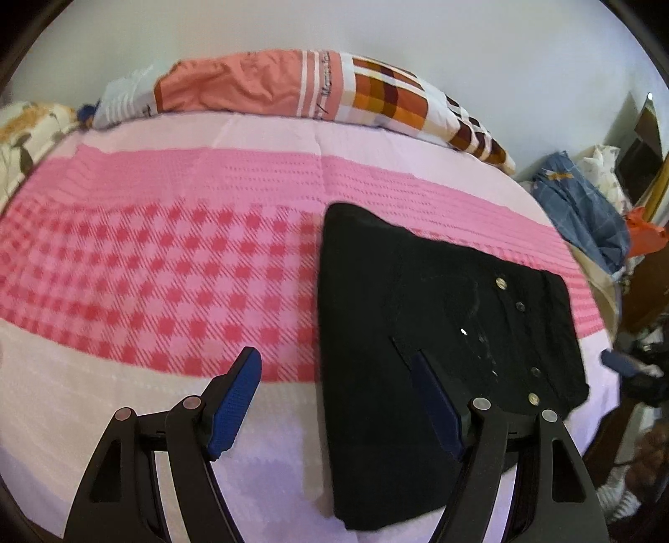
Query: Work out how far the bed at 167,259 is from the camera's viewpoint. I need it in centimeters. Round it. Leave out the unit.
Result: 18
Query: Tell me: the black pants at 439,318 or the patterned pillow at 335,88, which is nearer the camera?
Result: black pants
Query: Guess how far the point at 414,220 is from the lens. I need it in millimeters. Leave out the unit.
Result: 302
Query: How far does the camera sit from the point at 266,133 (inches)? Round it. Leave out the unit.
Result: 13
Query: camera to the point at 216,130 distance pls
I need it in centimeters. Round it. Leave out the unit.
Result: 32
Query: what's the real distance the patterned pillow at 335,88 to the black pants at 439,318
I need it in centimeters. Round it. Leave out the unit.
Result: 43
